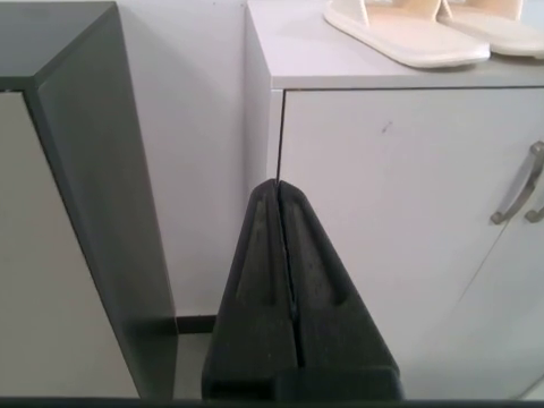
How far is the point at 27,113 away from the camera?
0.567 ft

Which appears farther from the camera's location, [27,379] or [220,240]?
[220,240]

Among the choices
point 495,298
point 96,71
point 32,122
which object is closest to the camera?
point 32,122

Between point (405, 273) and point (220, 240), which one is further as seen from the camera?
point (220, 240)

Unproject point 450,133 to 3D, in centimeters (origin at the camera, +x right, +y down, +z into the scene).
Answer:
(11.7, -4.6, 25.0)

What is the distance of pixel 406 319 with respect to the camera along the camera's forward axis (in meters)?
0.35

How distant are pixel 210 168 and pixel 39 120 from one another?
25.8cm

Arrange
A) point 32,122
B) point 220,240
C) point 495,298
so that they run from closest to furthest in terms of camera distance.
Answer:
point 32,122 → point 495,298 → point 220,240

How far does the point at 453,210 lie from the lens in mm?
258

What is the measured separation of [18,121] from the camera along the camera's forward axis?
175 millimetres

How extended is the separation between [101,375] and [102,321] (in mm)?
105

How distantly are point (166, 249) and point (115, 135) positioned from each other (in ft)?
0.85

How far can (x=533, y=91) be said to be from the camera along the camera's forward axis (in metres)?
0.27

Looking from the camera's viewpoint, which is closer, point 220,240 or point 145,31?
point 145,31

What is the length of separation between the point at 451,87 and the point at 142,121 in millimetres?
284

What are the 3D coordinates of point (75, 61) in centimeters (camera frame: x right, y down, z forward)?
(-11.8, -8.5, 21.3)

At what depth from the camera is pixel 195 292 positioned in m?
0.60

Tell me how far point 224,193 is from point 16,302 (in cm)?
25.5

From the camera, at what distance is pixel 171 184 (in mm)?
439

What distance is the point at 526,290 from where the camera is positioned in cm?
34.0

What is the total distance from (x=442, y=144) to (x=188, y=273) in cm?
42.3

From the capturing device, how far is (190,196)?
45.7cm

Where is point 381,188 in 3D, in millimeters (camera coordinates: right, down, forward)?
(72, -10, 249)
